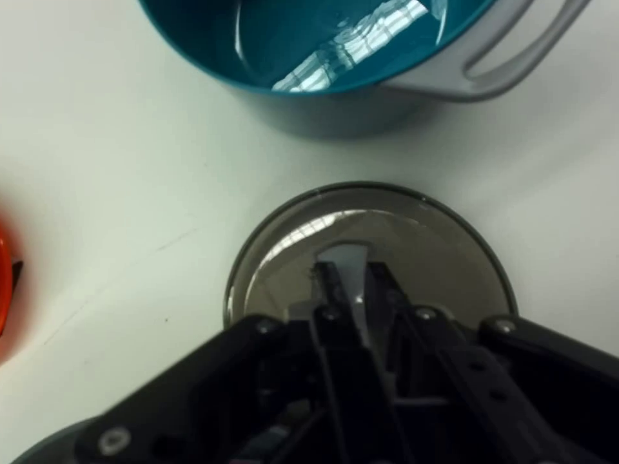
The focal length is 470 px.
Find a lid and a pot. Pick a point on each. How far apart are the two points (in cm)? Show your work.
Lid: at (355, 223), depth ≈ 18.6 cm
Pot: at (335, 63), depth ≈ 19.9 cm
Offset across the image ≈ 6.8 cm
Depth offset = 19.9 − 18.6 = 1.3 cm
Distance = √(offset across the image² + depth offset²) = √(6.8² + 1.3²) = 6.9 cm
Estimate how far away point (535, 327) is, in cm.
11.9
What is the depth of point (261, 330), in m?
0.117
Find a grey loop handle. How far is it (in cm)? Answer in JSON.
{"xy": [438, 78], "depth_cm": 11.7}
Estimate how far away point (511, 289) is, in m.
0.175
